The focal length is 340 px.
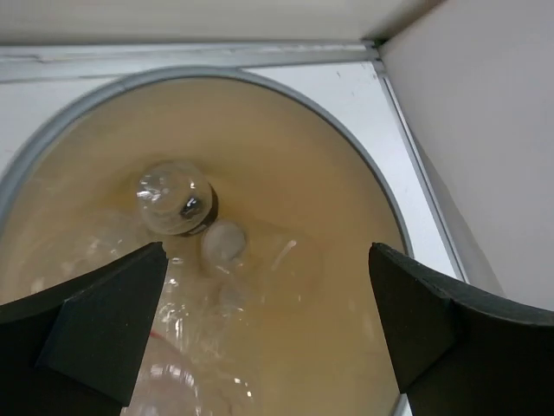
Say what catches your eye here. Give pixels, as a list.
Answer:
- white cap (225, 242)

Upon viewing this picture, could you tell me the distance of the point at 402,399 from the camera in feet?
0.667

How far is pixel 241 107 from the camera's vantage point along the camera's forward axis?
0.207 meters

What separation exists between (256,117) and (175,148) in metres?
0.061

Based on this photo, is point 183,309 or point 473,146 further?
point 473,146

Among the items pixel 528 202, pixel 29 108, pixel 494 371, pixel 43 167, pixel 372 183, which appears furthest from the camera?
pixel 528 202

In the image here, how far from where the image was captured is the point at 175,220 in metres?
0.266

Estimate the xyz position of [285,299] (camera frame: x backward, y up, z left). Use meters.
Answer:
(-0.330, -0.084, -0.006)

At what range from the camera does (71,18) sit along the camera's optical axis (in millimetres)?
360

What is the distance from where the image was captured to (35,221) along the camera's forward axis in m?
0.141

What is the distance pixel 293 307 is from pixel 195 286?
118mm

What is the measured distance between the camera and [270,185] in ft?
0.923

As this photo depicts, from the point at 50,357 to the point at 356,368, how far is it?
0.210 m

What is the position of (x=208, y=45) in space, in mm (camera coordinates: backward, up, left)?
(-492, 244, 104)

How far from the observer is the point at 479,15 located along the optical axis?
0.597m

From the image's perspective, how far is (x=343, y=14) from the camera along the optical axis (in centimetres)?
56.8

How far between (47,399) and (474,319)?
3.75 inches

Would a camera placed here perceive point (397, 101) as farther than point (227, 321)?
Yes
